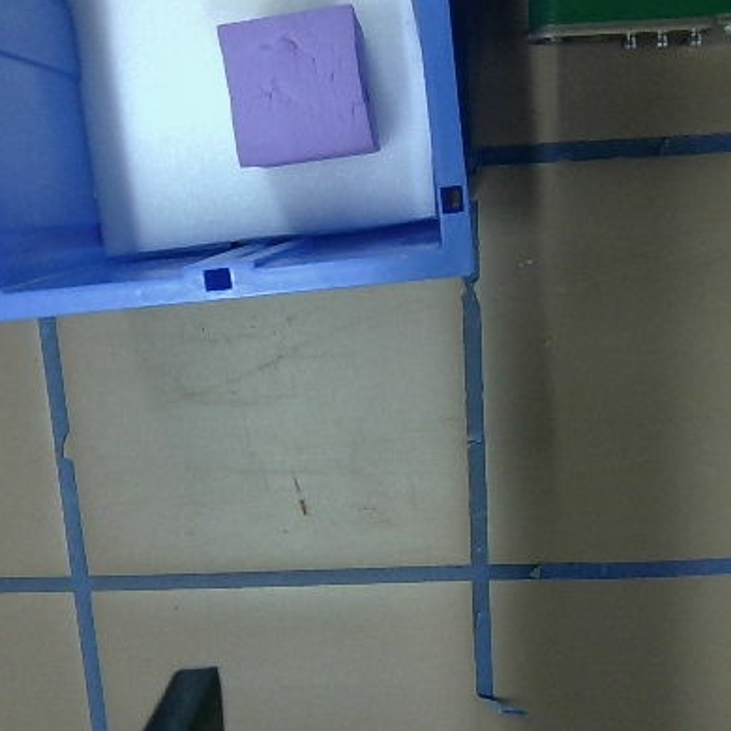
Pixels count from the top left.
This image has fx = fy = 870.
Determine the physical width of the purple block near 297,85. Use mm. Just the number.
58

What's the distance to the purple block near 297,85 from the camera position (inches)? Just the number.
15

